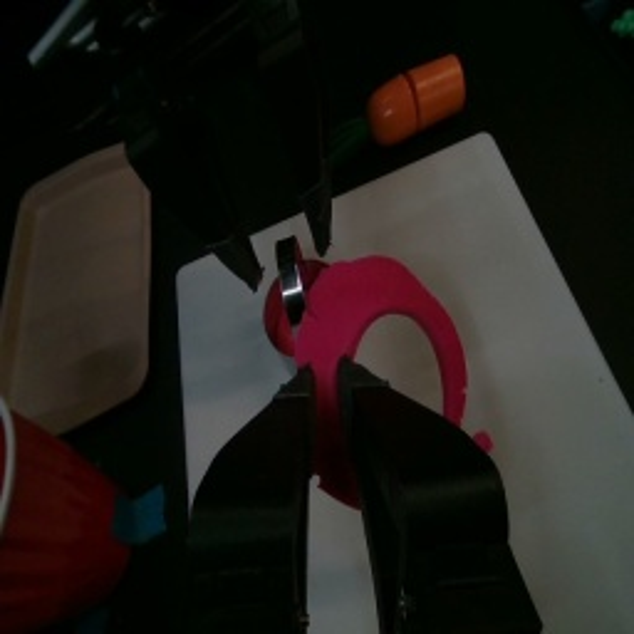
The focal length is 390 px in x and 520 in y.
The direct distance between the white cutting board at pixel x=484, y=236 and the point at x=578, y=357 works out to 90 mm.
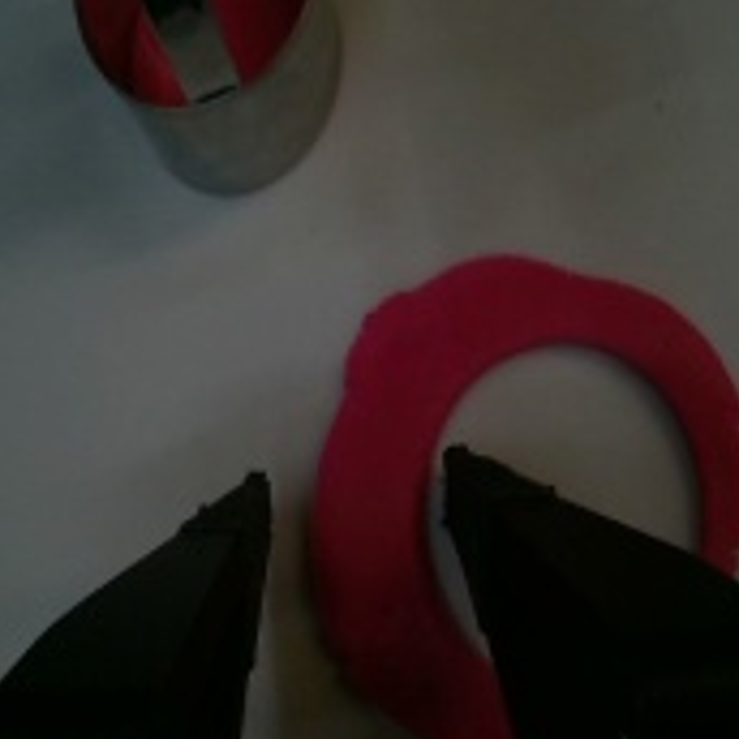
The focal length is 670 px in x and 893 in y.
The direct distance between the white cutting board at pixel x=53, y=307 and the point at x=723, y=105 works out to 183 mm.
